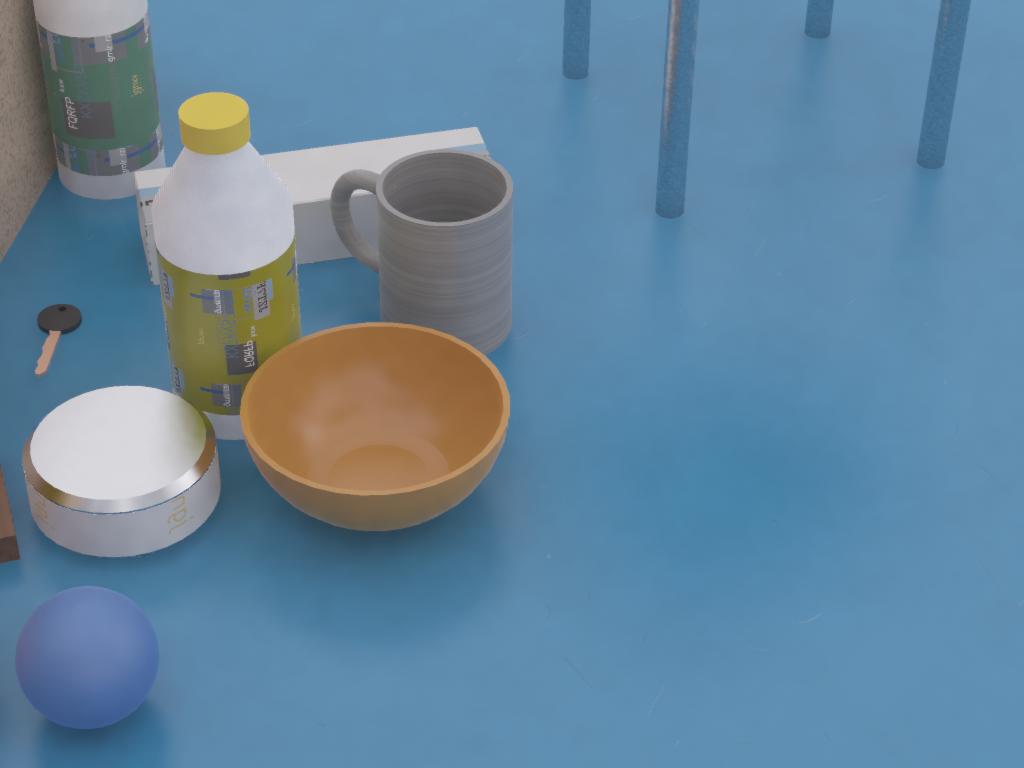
<question>what is distance of the ball at (87, 657) to the camera
a. 0.392 m b. 1.736 m c. 3.651 m d. 0.825 m</question>
<answer>d. 0.825 m</answer>
<question>Depth estimate for the spot at (297, 157), please.
a. 0.249 m b. 0.526 m c. 1.114 m</question>
<answer>c. 1.114 m</answer>
<question>Estimate depth: the key at (55, 326).
a. 0.638 m b. 1.759 m c. 1.060 m d. 2.921 m</question>
<answer>c. 1.060 m</answer>
<question>Which sits in front relative to the camera, the mug at (437, 257) or the spot at (222, 46)?
a. the spot at (222, 46) b. the mug at (437, 257)</question>
<answer>b. the mug at (437, 257)</answer>
